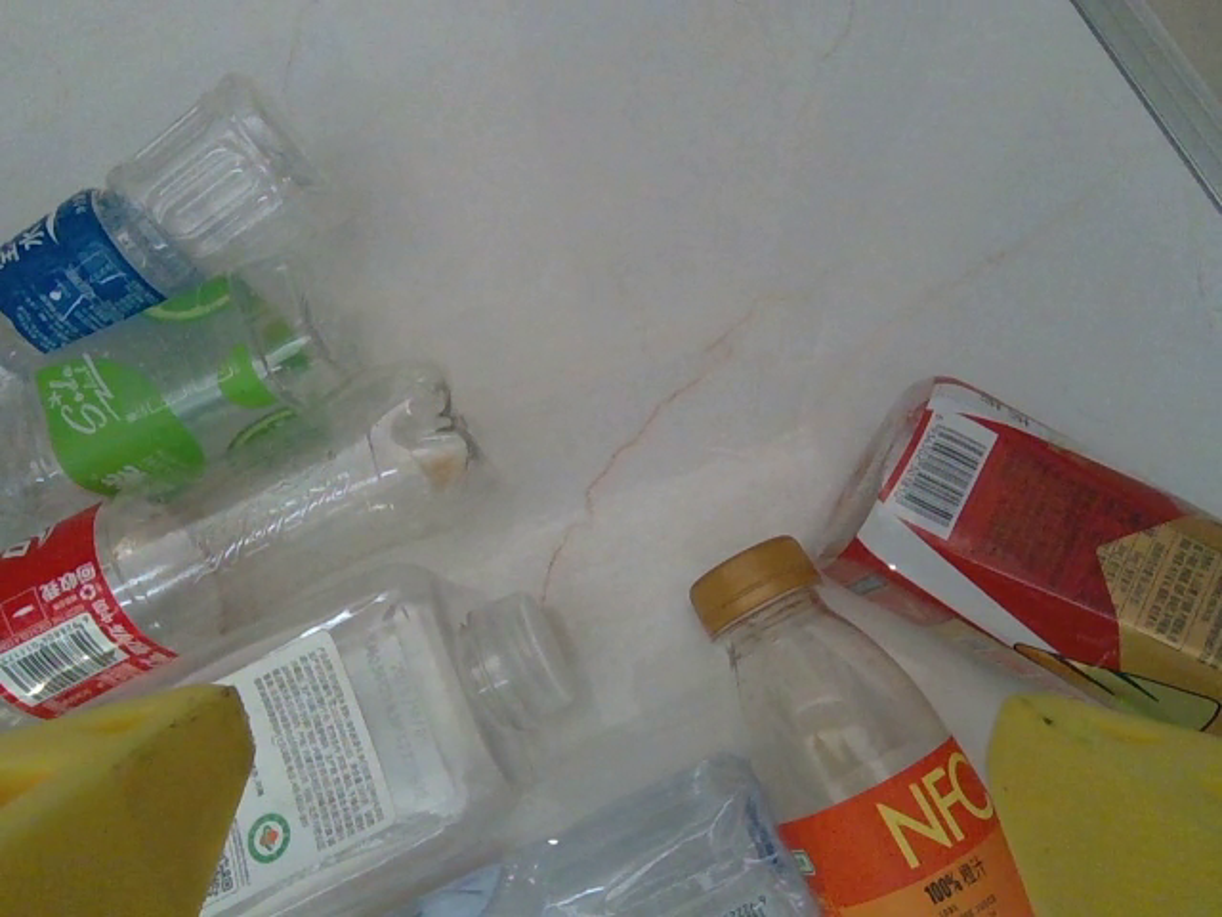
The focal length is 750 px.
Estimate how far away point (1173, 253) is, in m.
0.290
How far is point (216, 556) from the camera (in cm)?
24.2
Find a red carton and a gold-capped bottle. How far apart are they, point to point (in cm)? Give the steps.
Red carton: at (1032, 524), depth ≈ 20.3 cm
Gold-capped bottle: at (860, 765), depth ≈ 20.5 cm
Difference in the image plane ≈ 8.1 cm
Depth difference = 20.5 - 20.3 = 0.2 cm
Straight-line distance = √(difference in the image plane² + depth difference²) = √(8.1² + 0.2²) = 8.1 cm
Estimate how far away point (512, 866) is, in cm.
23.1
